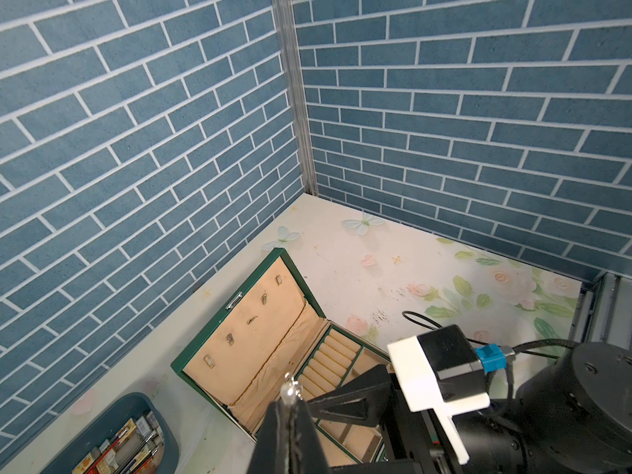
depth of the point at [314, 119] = 0.79 metres
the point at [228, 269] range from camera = 0.72 metres
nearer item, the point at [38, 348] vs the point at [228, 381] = the point at [228, 381]
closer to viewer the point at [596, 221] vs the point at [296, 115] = the point at [596, 221]
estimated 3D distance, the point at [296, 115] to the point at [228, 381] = 0.68 metres
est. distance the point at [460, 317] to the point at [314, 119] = 0.60 metres
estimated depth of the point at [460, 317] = 0.55 metres
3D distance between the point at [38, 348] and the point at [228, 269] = 0.41 metres
